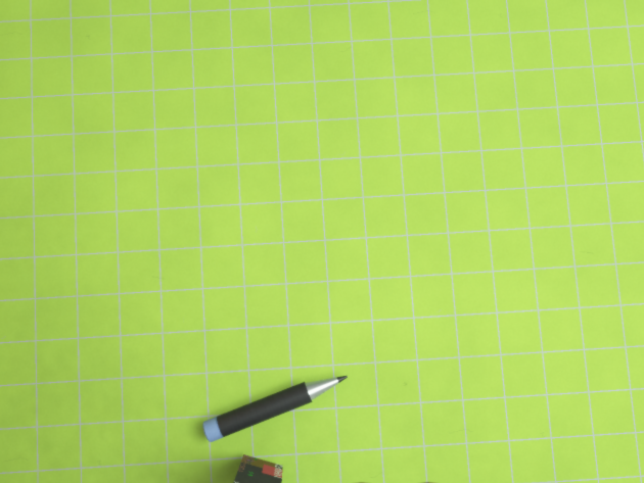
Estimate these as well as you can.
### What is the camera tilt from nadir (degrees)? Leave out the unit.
10

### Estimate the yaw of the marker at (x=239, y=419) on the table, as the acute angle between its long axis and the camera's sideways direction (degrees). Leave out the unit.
22

